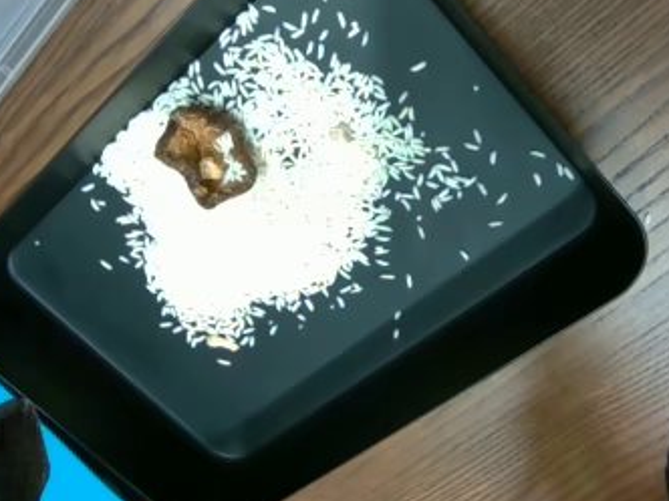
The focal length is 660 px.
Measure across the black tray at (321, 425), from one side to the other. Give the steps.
Actual span ≈ 19.9 cm
Opposite edges: (123, 82), (453, 396)
Span in pixels = sqrt((453 - 123)^2 + (396 - 82)^2) = 456 px
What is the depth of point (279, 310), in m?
0.319
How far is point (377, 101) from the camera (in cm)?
27.2
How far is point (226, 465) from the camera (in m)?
0.361
